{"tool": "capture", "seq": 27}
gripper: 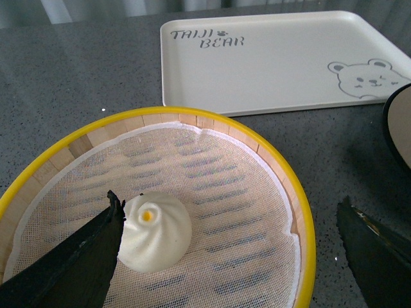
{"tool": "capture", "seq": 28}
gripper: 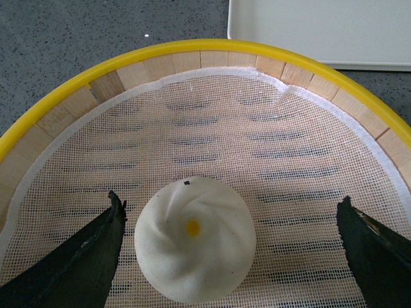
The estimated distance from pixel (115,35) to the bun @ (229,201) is 21.8cm.
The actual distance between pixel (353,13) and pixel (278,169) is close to 22.2cm.
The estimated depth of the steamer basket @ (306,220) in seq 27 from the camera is 16.6cm.
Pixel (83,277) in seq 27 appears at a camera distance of 7.1cm.
